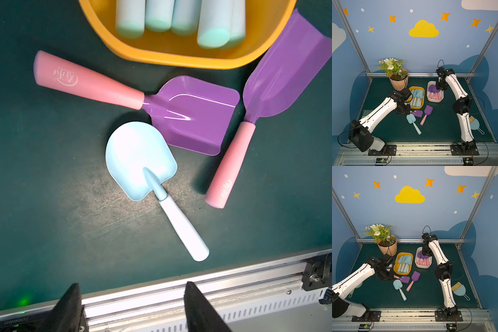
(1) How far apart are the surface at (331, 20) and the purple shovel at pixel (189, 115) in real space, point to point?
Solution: 19.5 centimeters
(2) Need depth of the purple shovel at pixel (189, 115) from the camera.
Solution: 22.1 centimeters
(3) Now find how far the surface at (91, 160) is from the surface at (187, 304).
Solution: 17.3 centimeters
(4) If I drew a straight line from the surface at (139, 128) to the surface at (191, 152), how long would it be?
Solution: 8.1 centimeters
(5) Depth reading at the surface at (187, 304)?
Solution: 8.5 centimeters
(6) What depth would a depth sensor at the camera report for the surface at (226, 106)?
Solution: 22.7 centimeters
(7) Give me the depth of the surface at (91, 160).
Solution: 21.1 centimeters
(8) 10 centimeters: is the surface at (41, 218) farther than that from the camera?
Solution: yes
